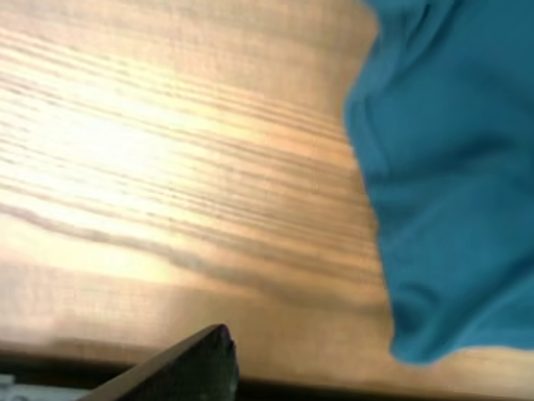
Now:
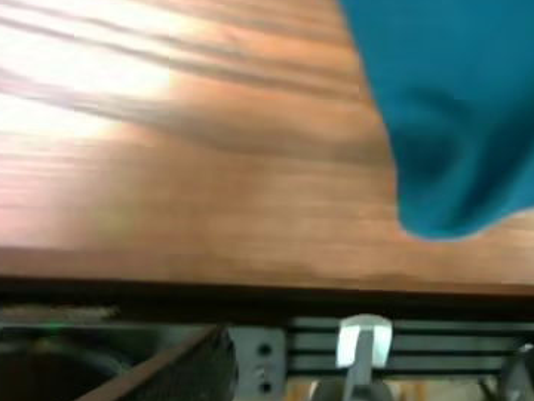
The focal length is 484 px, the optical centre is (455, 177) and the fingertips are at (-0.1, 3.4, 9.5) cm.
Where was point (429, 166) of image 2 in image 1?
[412, 323]
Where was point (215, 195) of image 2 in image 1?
[284, 328]
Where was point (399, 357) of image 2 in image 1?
out of view
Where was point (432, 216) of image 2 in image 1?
[411, 351]
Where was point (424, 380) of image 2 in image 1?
out of view
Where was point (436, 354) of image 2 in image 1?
out of view
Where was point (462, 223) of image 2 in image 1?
[428, 356]
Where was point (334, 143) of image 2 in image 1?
[360, 306]
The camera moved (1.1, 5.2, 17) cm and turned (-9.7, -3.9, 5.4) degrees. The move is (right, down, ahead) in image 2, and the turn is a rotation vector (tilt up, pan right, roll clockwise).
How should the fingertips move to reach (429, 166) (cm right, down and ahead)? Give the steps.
Same point in image 1: (412, 323)
Lens distortion: small
Corrected for the turn = (412, 323) rotated by (9.7, 3.9, -5.4) degrees = (456, 239)
Disparity in y = 239 - 166 = 73 px
Pixels from centre = 239 - 177 = 62 px
Depth = (focal length * move down - pixels from centre * move ahead) / disparity = (484 * 5.2 - 62 * 17) / 73 = (2516.8 - 1054) / 73 = 1462.8 / 73 = 20.0 cm
Right of the camera = (x - centre x) * depth / focal length = (429 - 455) * 20.0 / 484 = -1.1 cm
Down from the camera = (y - centre y) * depth / focal length = (166 - 177) * 20.0 / 484 = -0.5 cm
From the fingertips = (right, down, depth) - fingertips = (-1.1, -0.5, 20.0) - (-0.1, 3.4, 9.5) = (-1.0, -3.9, 10.5) cm
Between the fingers? no
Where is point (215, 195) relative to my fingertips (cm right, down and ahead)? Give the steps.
Same point in image 1: (284, 328)
Lens distortion: small
Corrected for the turn = (284, 328) rotated by (9.7, 3.9, -5.4) degrees = (336, 253)
Disparity in x = 336 - 215 = 121 px
Pixels from centre = 336 - 455 = -119 px
Depth = (focal length * move right - pixels from centre * move ahead) / disparity = (484 * 1.1 - (-119) * 17) / 121 = (532.4 - (-2023)) / 121 = 2555.4 / 121 = 21.1 cm
Right of the camera = (x - centre x) * depth / focal length = (215 - 455) * 21.1 / 484 = -10.5 cm
Down from the camera = (y - centre y) * depth / focal length = (195 - 177) * 21.1 / 484 = 0.8 cm
From the fingertips = (right, down, depth) - fingertips = (-10.5, 0.8, 21.1) - (-0.1, 3.4, 9.5) = (-10.4, -2.6, 11.6) cm
Between the fingers? no
